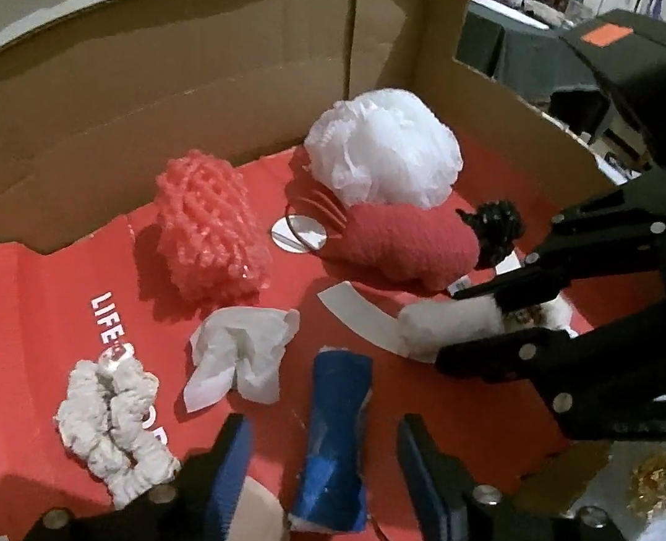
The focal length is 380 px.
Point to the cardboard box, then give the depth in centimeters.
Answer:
[137, 114], 18.1 centimeters

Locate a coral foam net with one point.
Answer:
[211,232]

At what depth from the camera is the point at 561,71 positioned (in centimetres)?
80.0

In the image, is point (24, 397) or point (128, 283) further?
point (128, 283)

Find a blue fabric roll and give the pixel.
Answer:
(338, 430)

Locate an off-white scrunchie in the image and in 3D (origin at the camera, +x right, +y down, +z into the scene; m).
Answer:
(112, 423), at (-0.085, 0.056, 0.118)

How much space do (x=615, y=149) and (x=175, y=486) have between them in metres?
2.747

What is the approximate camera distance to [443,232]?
19.0 cm

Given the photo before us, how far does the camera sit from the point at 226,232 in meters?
0.153

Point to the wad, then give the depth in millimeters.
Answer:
(431, 324), 162 millimeters

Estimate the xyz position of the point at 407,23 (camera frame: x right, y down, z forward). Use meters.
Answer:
(0.054, -0.183, 0.232)

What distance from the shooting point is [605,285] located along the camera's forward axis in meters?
0.199

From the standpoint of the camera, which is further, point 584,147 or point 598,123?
point 598,123

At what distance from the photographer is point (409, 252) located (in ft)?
0.608

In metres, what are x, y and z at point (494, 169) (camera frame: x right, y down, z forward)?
(0.116, -0.076, 0.252)

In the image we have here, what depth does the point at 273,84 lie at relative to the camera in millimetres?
221

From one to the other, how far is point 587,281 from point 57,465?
0.309 m

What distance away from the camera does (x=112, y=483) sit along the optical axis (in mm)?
113

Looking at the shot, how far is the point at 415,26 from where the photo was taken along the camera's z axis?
23.7 cm

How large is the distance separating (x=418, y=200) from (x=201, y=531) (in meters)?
0.188

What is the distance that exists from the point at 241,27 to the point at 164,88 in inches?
2.15

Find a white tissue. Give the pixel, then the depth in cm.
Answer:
(242, 355), 14.7 cm
